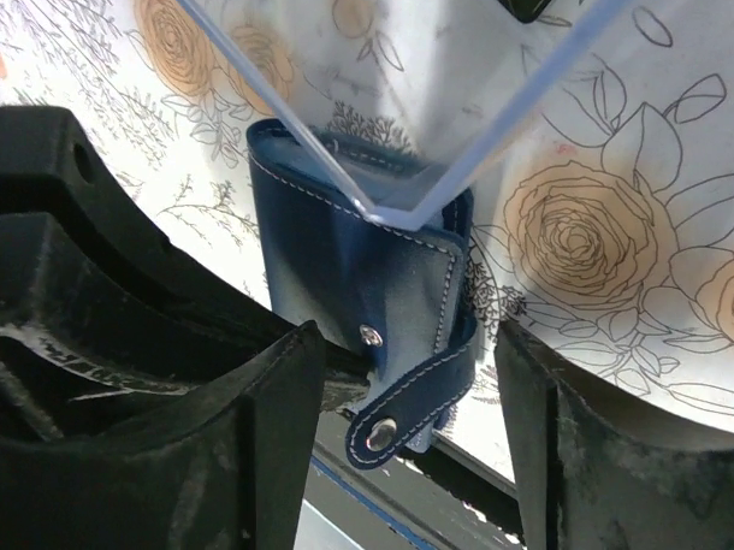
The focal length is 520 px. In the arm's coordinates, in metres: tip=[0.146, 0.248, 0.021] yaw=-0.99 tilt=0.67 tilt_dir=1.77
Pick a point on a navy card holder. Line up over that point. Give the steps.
Navy card holder: pixel (366, 278)
Going straight down, the gripper lands at: (415, 325)
Gap right in the image ≈ -0.015 m
Gap up in the image ≈ 0.011 m
Image right, in the arm's axes = (cos(yaw), sin(yaw)) = (cos(-0.99), sin(-0.99)) = (0.549, -0.836)
Image up, in the arm's axes = (-sin(yaw), cos(yaw)) = (0.836, 0.549)
Move = gap right × image right + gap up × image up = -0.015 × (0.549, -0.836) + 0.011 × (0.836, 0.549) = (0.001, 0.019) m
New position = tip + move = (0.146, 0.248) + (0.001, 0.019) = (0.147, 0.267) m
Distance to move = √(0.001² + 0.019²) = 0.019 m
Lined up before moving (within 0.02 m)? 0.019 < 0.02, so yes
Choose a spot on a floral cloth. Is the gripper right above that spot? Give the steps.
Floral cloth: pixel (694, 231)
Going straight down, the gripper lands at: (415, 325)
Gap right in the image ≈ 0.060 m
Gap up in the image ≈ 0.046 m
Image right, in the arm's axes = (cos(yaw), sin(yaw)) = (cos(-0.99), sin(-0.99)) = (0.549, -0.836)
Image up, in the arm's axes = (-sin(yaw), cos(yaw)) = (0.836, 0.549)
Move = gap right × image right + gap up × image up = 0.060 × (0.549, -0.836) + 0.046 × (0.836, 0.549) = (0.071, -0.025) m
New position = tip + move = (0.146, 0.248) + (0.071, -0.025) = (0.217, 0.223) m
Distance to move = √(0.071² + (-0.025)²) = 0.075 m
Lined up (within 0.02 m)? 0.075 ≥ 0.02, so no
